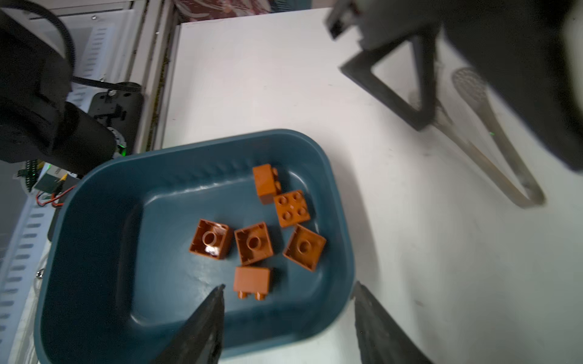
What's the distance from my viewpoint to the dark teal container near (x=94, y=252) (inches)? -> approximately 7.8 inches
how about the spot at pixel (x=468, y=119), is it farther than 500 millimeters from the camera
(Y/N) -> N
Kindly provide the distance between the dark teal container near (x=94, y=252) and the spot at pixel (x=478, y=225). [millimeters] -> approximately 395 millimeters
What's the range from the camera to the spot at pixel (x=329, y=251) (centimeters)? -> approximately 20.5 centimeters
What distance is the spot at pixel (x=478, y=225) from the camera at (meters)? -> approximately 0.222 meters
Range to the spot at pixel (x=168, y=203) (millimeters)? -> approximately 244 millimeters
